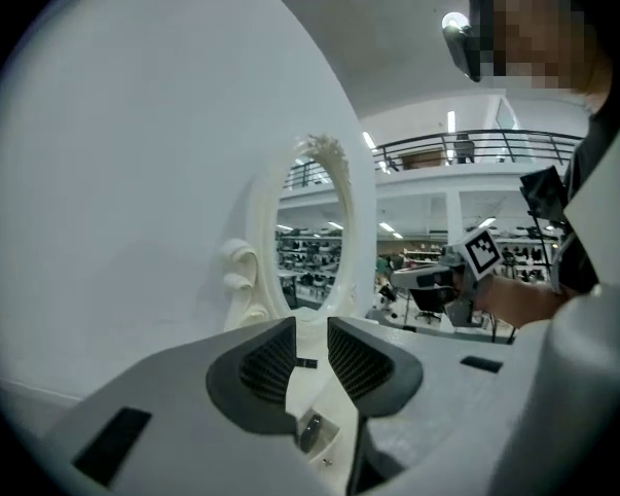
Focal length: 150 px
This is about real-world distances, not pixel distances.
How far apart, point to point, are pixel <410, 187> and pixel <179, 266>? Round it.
3.4 m

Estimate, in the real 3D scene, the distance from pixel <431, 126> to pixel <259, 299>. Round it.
5.8 m

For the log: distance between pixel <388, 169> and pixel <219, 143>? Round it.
3.6 m

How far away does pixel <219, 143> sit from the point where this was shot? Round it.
0.3 m

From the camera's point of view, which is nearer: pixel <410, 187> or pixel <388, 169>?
Pixel <410, 187>

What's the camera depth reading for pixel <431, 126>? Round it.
3.1 m

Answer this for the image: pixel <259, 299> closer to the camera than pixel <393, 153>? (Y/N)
Y

